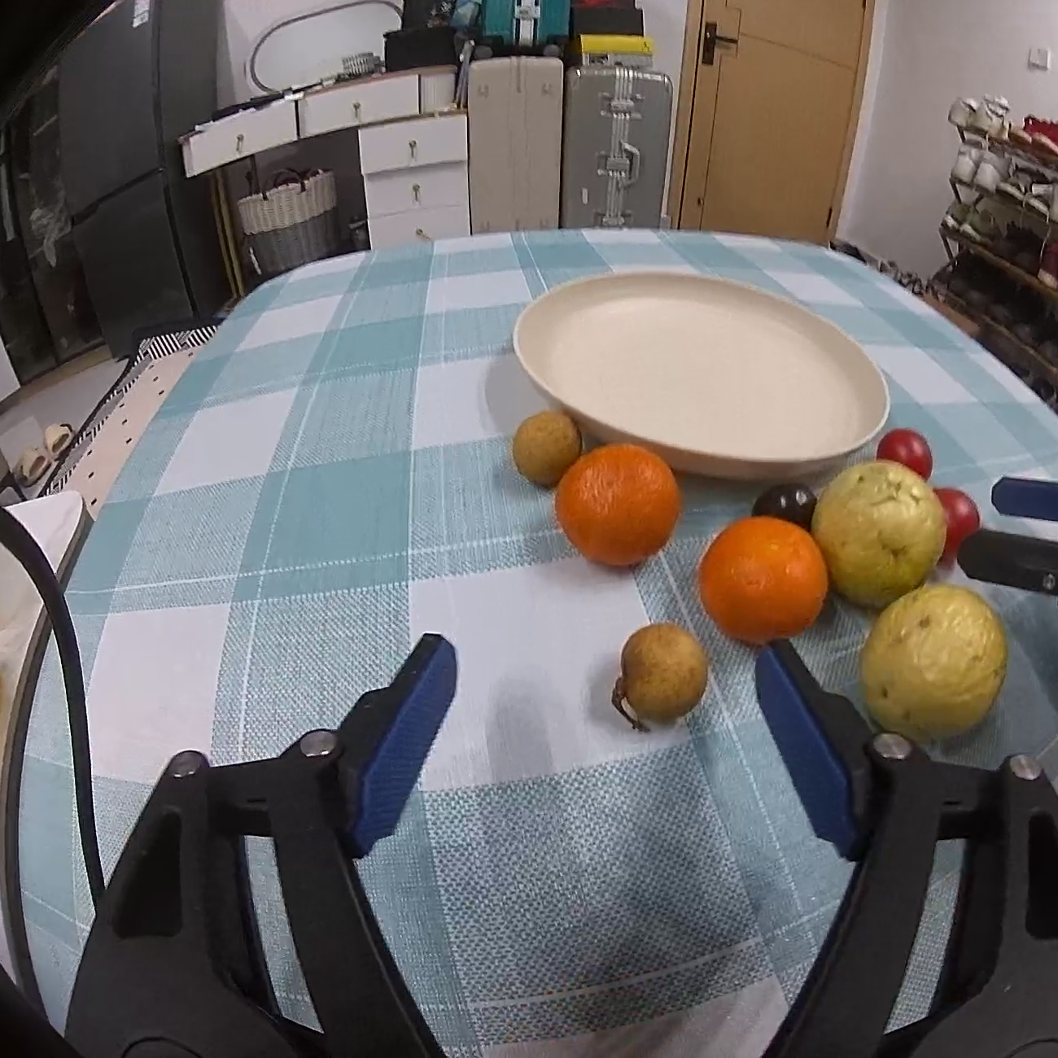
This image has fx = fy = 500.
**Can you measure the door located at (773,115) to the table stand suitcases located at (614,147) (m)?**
Around 1.07 meters

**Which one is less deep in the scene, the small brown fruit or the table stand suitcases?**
The small brown fruit

